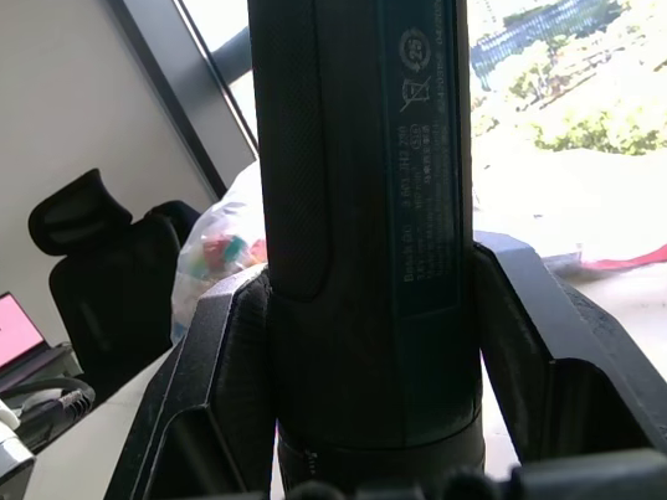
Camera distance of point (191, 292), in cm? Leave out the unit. 52.2
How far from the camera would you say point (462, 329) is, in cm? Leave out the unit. 7.8
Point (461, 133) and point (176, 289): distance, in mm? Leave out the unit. 488
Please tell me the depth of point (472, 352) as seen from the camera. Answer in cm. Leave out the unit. 7.9
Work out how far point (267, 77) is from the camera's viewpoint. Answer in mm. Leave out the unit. 72
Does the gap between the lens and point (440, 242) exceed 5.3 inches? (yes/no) No
